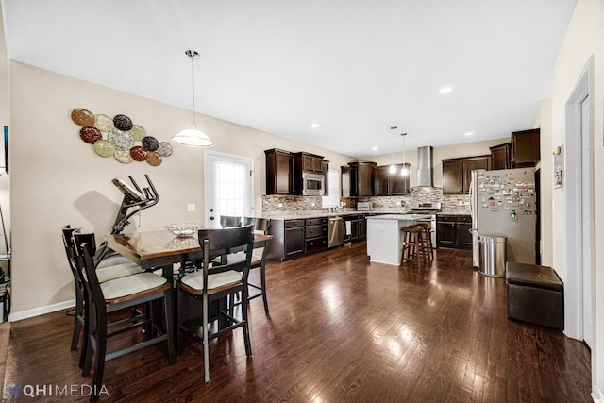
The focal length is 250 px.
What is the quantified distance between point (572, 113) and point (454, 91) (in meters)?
1.65

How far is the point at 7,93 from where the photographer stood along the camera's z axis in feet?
8.30

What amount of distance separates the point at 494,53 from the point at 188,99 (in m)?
3.81

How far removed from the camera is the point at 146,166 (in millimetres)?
3604

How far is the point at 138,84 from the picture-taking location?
3.21 metres

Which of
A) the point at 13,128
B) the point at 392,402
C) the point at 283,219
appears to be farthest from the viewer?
the point at 283,219

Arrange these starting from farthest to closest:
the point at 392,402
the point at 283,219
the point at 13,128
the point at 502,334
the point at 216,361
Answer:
1. the point at 283,219
2. the point at 13,128
3. the point at 502,334
4. the point at 216,361
5. the point at 392,402

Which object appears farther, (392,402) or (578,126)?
(578,126)

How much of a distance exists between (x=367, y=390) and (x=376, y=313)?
44.6 inches

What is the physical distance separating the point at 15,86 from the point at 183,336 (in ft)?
10.2

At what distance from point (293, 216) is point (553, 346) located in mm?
4296

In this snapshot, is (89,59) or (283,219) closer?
(89,59)

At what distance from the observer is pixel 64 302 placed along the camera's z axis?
115 inches

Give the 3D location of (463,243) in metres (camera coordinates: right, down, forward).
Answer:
(3.82, 1.00, 5.97)

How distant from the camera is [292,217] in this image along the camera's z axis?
528 centimetres

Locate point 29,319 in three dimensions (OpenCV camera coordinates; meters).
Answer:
(-2.84, 1.23, 2.64)

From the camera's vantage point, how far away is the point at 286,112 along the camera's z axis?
4.29 metres

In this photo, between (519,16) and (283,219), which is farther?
(283,219)

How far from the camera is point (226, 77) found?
307 cm

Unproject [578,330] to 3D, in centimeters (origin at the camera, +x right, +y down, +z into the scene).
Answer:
(232, 109, 213)

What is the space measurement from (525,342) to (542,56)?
2.85m

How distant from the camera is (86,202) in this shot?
3.08 m

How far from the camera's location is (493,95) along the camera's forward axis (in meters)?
3.69
